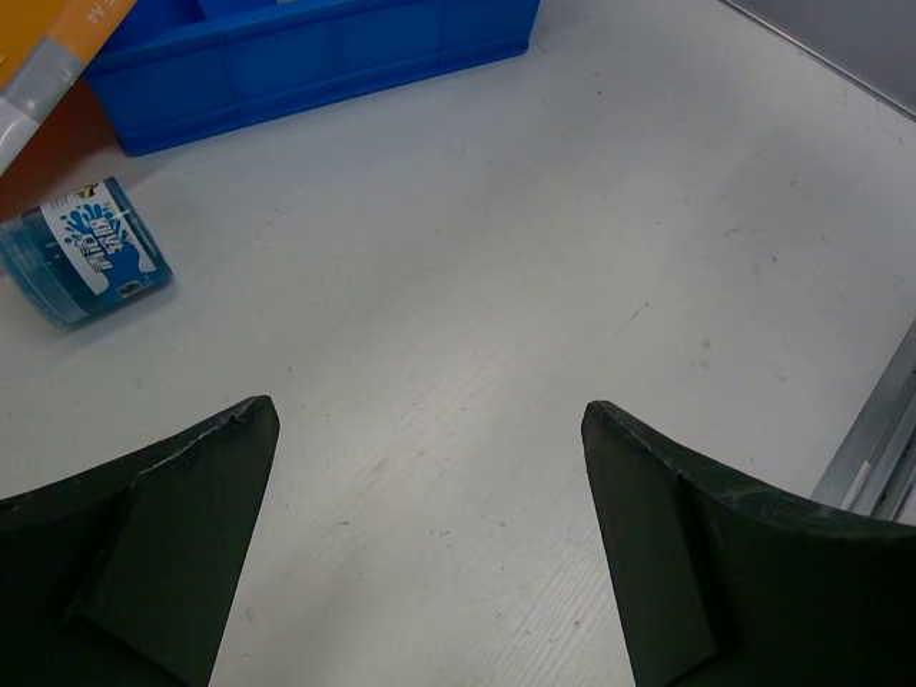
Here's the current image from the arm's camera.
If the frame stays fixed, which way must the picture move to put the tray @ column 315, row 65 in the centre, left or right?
Right

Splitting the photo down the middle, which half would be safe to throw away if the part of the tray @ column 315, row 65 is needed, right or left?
Right

